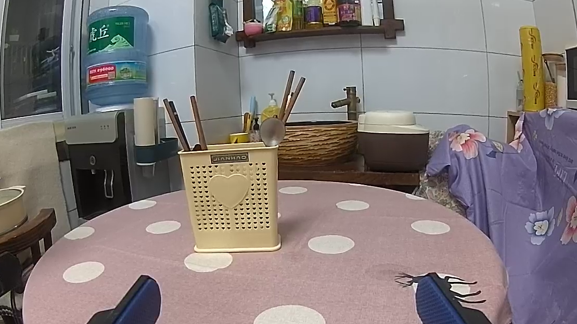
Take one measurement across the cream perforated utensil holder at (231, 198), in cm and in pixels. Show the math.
Actual span ≈ 13.2 cm
Edges: (186, 199), (277, 196)
Span in pixels = sqrt((277 - 186)^2 + (199 - 196)^2) = 91 px
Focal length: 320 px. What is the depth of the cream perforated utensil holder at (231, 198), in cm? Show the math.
Distance = focal length * actual span / span in pixels = 320 * 13.2 / 91 = 46.4 cm
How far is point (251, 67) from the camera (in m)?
1.477
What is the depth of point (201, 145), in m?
0.482
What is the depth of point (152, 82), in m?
1.193
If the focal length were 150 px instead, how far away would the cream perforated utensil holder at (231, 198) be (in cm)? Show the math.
Distance = focal length * actual span / span in pixels = 150 * 13.2 / 91 = 21.8 cm
